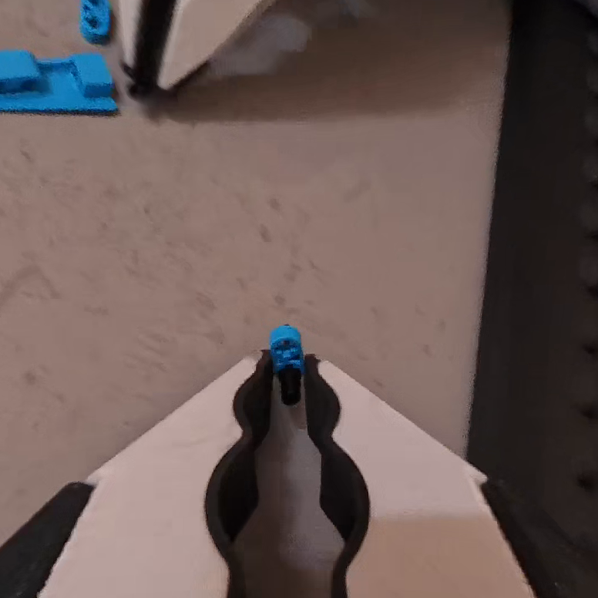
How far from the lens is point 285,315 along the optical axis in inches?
6.92

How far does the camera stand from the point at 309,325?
0.581 feet

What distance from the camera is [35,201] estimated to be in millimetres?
161

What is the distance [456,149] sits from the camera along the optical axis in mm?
236

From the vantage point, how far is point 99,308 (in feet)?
0.508

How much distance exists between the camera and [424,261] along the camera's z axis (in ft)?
0.676

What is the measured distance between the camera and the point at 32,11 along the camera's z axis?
0.187 meters

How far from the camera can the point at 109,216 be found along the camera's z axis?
0.168 metres

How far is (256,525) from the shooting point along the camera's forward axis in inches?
5.68
